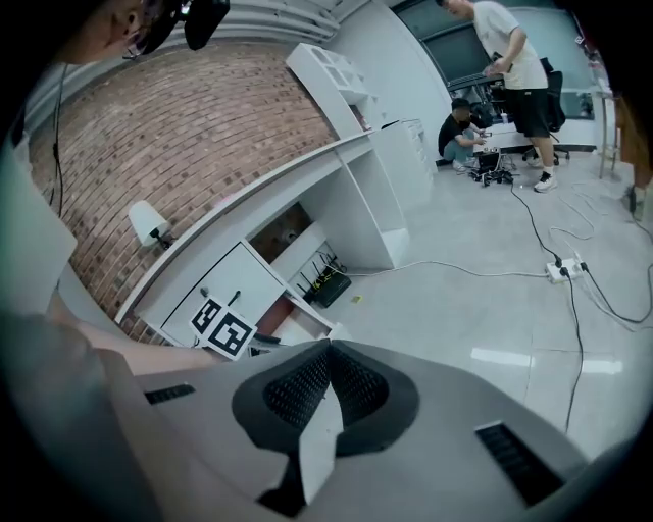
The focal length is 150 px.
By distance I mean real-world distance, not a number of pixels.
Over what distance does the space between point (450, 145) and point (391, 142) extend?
1.176m

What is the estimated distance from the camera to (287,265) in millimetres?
955

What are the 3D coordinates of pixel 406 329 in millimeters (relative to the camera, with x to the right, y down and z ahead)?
(361, 319, 632)

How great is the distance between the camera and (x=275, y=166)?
1.020 meters

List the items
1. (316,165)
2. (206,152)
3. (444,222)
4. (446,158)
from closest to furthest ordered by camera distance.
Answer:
(316,165), (206,152), (444,222), (446,158)

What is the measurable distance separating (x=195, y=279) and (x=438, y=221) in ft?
4.827

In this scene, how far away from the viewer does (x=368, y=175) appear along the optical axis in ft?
3.047

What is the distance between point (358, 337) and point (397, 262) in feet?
1.793

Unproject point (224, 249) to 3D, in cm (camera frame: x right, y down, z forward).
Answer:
(-27.4, -3.1, 36.3)

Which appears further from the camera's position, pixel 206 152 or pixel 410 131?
pixel 410 131

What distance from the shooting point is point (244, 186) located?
883mm

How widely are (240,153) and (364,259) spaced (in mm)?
1147

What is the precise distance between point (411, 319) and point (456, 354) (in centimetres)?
25.5

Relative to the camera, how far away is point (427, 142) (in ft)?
5.561

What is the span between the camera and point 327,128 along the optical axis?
133.7 centimetres

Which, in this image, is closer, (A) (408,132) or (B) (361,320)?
(B) (361,320)

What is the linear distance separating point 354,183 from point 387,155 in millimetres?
972

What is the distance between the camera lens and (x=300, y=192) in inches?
20.21

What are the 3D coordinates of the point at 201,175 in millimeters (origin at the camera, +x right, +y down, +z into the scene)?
(-765, -514, 702)

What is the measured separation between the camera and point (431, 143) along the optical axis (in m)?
1.751

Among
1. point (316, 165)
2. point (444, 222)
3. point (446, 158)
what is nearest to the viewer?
point (316, 165)

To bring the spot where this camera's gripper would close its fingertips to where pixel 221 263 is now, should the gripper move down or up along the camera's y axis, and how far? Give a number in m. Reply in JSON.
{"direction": "up", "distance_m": 0.046}

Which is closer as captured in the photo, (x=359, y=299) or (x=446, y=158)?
(x=359, y=299)

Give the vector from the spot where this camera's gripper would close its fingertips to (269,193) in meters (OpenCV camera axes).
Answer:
(-0.175, -0.264, 0.334)

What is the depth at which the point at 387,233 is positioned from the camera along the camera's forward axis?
3.763 ft

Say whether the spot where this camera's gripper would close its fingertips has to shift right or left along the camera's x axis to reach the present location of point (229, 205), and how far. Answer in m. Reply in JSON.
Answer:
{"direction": "left", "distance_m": 0.228}

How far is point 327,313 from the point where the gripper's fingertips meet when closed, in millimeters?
923
